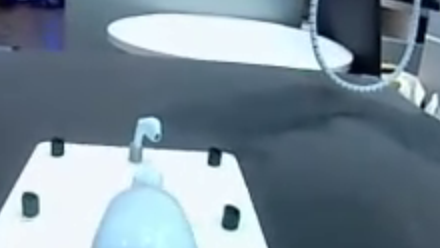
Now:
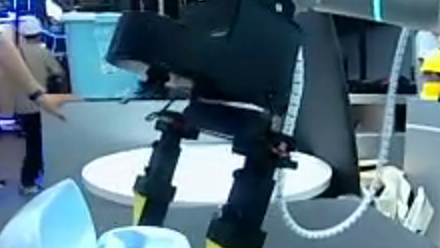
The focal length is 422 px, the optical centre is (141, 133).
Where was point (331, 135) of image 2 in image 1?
[355, 23]
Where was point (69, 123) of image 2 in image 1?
out of view
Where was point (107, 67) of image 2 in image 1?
out of view
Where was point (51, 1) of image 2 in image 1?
out of view
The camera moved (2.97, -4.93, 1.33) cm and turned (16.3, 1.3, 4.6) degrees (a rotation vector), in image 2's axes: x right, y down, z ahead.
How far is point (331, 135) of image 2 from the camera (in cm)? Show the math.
In image 1: (355, 23)
Lens distortion: too large to triangulate
Depth ≈ 100.2 cm
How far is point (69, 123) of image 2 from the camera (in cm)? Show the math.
In image 1: out of view, so can't triangulate
Depth ≈ 138.2 cm
